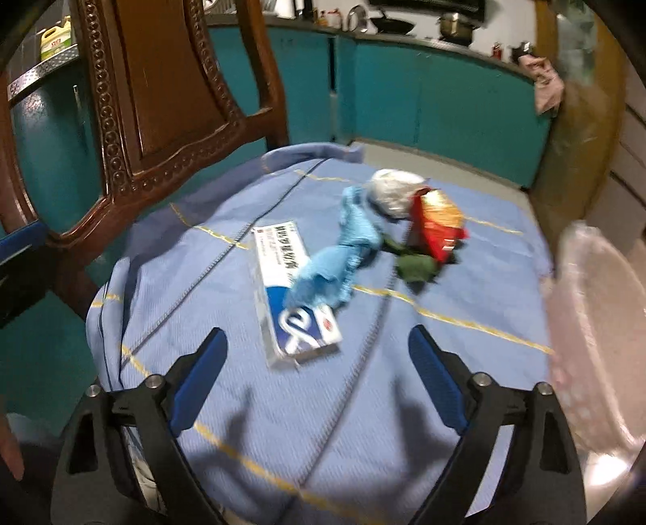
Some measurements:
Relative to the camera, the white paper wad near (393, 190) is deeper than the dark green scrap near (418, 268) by 5.6 centimetres.
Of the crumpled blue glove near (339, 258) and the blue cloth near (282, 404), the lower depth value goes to the blue cloth.
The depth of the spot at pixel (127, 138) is 16.2 centimetres.
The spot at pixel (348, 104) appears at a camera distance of 129.1 centimetres.
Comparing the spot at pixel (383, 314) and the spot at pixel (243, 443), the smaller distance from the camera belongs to the spot at pixel (243, 443).
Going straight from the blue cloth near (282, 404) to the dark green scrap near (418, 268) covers 14.1 centimetres.
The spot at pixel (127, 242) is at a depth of 20.2 centimetres.
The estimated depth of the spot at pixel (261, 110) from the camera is 32.5 centimetres.
